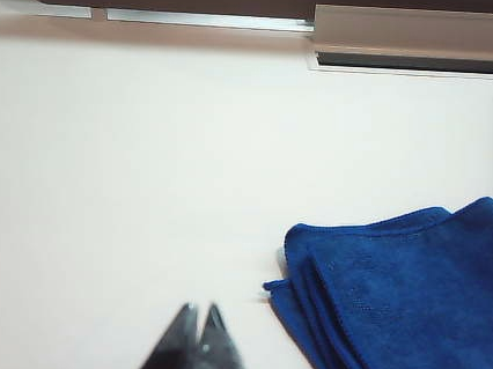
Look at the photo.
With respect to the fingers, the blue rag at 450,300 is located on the right.
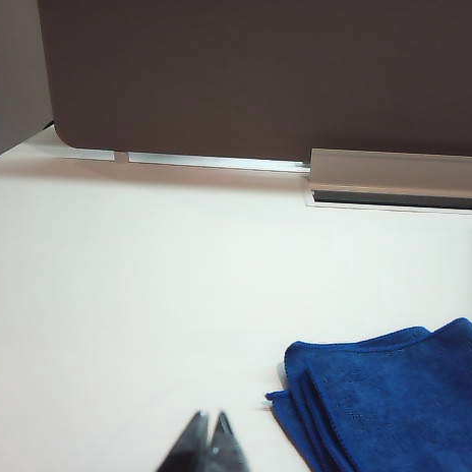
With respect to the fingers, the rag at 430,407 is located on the right.
